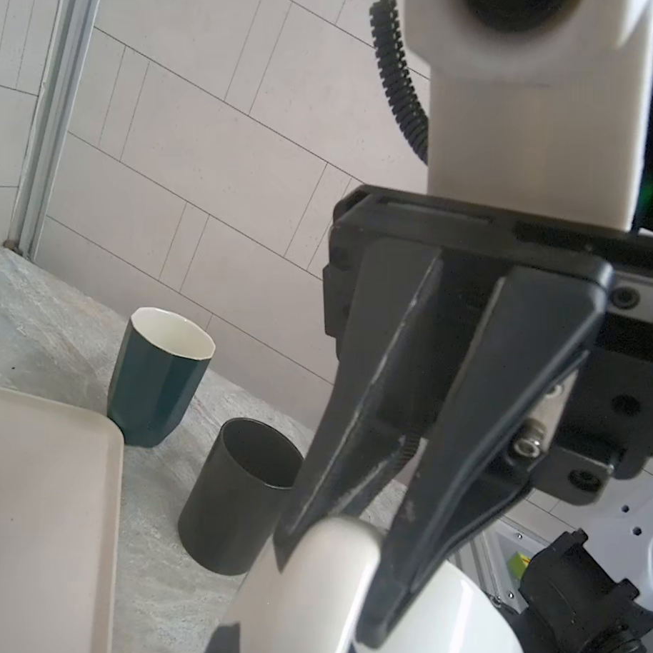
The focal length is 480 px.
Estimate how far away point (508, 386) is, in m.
0.10
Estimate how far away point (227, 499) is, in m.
0.38
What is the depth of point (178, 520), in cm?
41.6
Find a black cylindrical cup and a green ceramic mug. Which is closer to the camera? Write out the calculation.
Black cylindrical cup: at (236, 500), depth ≈ 37.4 cm
Green ceramic mug: at (164, 349), depth ≈ 41.4 cm
Compare the depths: 37.4 < 41.4
Answer: black cylindrical cup
